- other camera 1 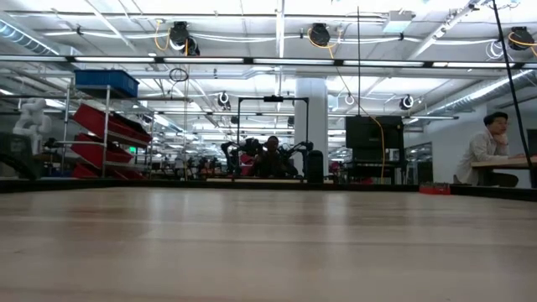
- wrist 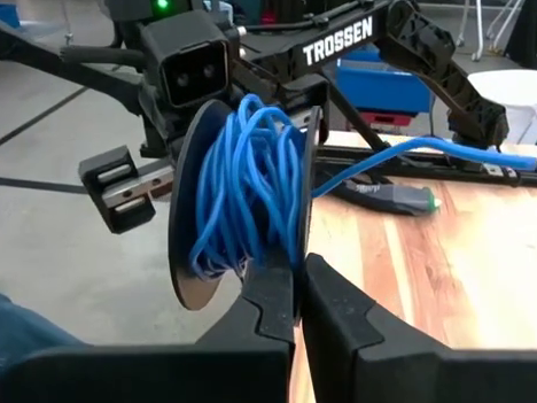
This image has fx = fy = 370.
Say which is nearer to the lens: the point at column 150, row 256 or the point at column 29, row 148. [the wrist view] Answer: The point at column 150, row 256
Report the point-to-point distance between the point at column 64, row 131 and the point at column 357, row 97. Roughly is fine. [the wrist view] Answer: 2.0m
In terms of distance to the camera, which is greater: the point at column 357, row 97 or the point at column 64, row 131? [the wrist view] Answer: The point at column 64, row 131
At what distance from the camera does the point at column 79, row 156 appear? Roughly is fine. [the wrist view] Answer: 2.3m
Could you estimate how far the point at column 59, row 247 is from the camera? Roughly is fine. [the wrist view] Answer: 1.6m
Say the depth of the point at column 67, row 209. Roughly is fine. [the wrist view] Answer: 1.9m
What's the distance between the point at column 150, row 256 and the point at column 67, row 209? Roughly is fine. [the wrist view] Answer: 0.6m
